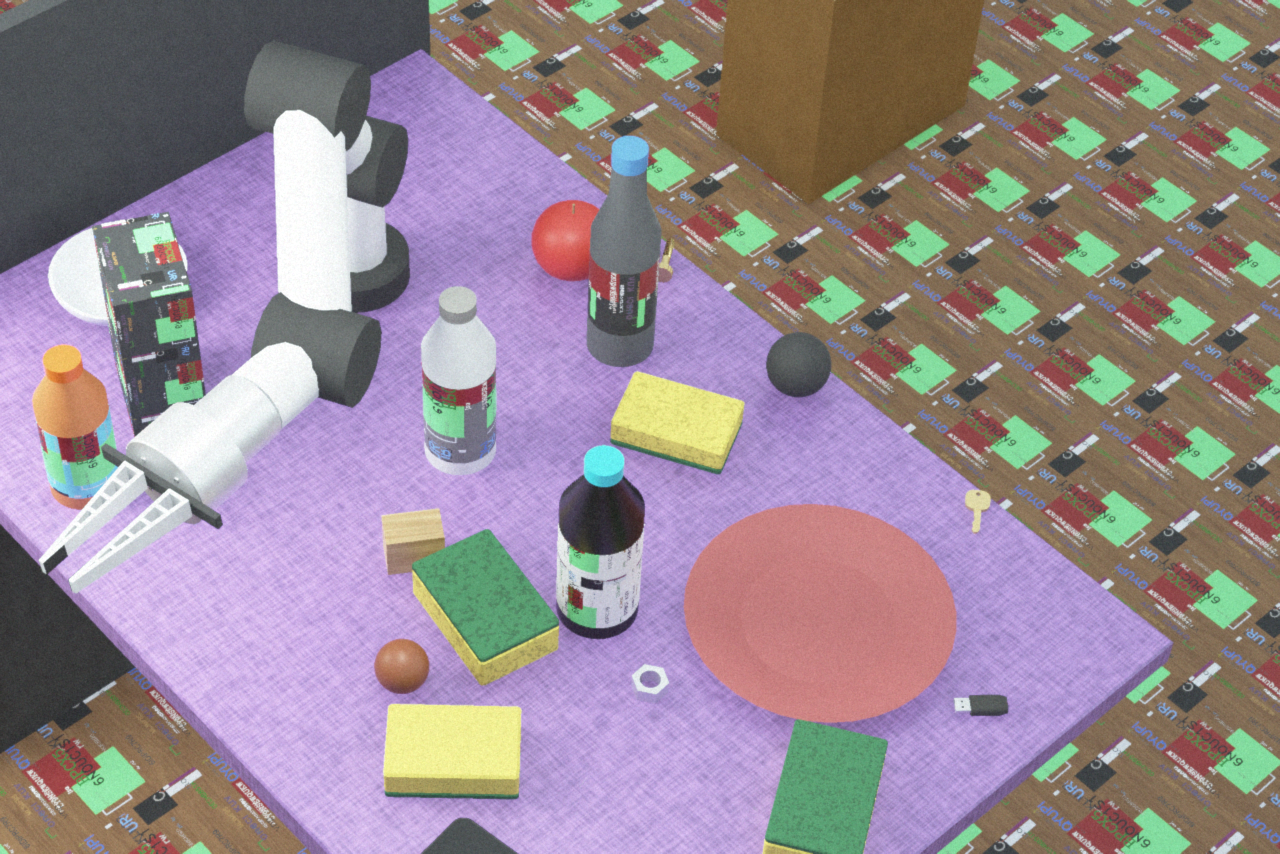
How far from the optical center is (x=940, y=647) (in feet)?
6.523

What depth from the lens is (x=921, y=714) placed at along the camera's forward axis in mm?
1964

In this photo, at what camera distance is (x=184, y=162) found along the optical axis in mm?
2323

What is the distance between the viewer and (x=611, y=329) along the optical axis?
216.2 centimetres

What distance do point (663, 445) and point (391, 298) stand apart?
11.65 inches

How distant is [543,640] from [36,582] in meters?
0.787

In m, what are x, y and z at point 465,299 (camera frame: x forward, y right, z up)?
(1.992, -0.139, 0.101)

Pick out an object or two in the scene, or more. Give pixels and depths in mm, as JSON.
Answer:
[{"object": "bottle", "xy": [600, 548], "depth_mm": 1912}, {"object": "plate", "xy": [820, 613], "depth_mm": 2021}]

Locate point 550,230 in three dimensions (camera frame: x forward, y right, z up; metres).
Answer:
(2.219, -0.079, 0.174)

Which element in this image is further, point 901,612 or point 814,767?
point 901,612

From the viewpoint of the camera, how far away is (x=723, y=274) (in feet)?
10.491

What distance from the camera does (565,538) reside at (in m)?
1.926

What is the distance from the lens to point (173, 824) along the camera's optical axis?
2.625m

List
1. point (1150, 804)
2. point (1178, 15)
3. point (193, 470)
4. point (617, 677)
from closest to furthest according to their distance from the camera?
1. point (193, 470)
2. point (617, 677)
3. point (1150, 804)
4. point (1178, 15)

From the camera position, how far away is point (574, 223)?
2217 mm

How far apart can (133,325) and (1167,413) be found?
4.910ft

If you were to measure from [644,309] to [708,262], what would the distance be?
1.070 metres

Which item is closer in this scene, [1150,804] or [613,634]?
[613,634]
